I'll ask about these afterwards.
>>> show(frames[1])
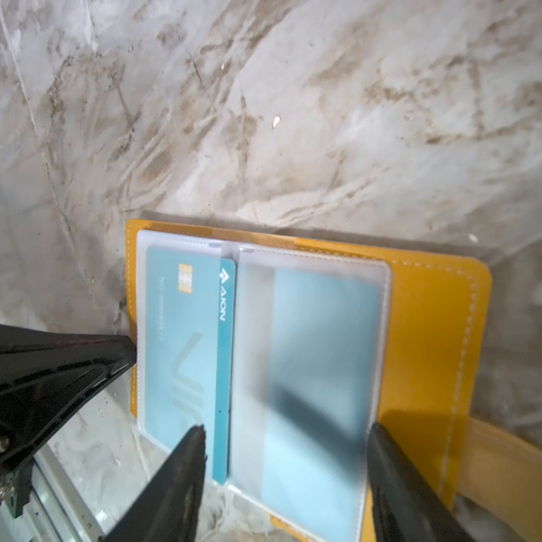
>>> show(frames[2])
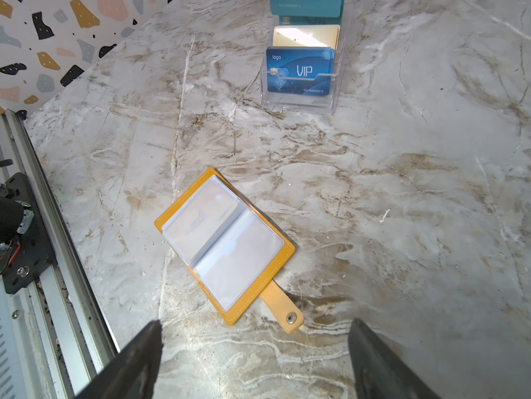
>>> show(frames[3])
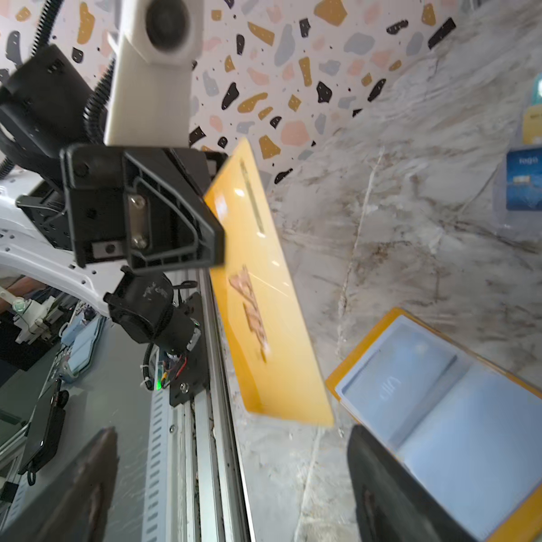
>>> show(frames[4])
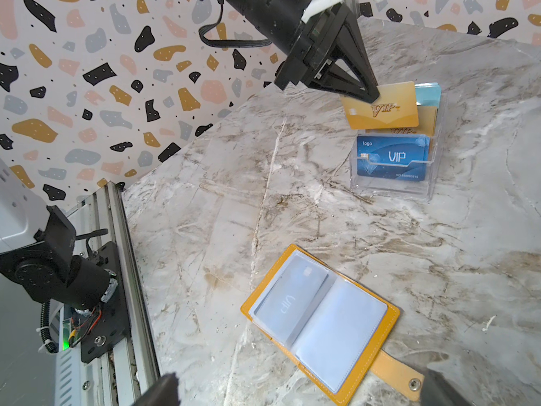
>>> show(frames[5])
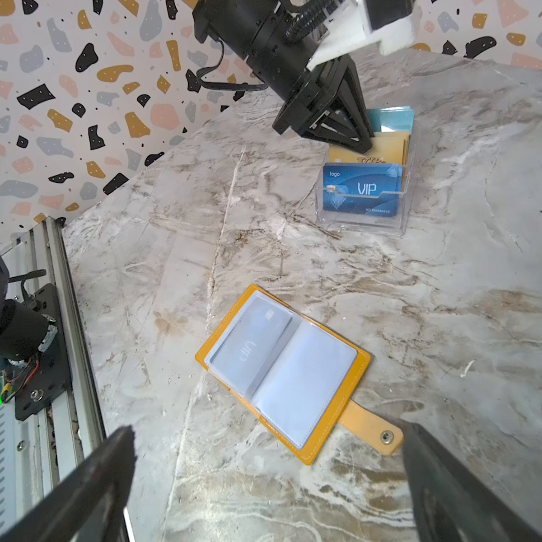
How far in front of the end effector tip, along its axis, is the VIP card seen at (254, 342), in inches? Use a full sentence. The forward distance from the fingertips along the approach axis to the VIP card seen at (254, 342) is 7.5 inches.
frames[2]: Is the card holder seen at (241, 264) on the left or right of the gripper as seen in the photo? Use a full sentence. To grasp the card holder seen at (241, 264), the jaws have to slide left.
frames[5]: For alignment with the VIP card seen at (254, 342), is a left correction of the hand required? Yes
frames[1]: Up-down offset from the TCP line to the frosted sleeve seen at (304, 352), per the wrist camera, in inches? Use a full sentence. In the tool frame, the up-or-down offset from the tool line to the frosted sleeve seen at (304, 352) is 0.8 inches up.
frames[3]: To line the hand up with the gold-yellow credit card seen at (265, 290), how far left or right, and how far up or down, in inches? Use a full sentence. The planar move that aligns the end effector with the gold-yellow credit card seen at (265, 290) is 0.5 inches to the right and 1.4 inches up.
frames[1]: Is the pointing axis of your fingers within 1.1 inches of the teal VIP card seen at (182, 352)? No
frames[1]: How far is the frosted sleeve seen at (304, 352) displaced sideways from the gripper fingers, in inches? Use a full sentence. The left/right displacement of the frosted sleeve seen at (304, 352) relative to the tool tip is 0.3 inches to the right.
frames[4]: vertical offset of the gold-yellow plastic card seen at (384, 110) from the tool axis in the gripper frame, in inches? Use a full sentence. The vertical component of the gold-yellow plastic card seen at (384, 110)'s offset from the gripper axis, in the wrist image, is 2.3 inches up.
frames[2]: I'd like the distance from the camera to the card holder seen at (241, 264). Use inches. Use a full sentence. The distance between the camera and the card holder seen at (241, 264) comes out to 10.2 inches.
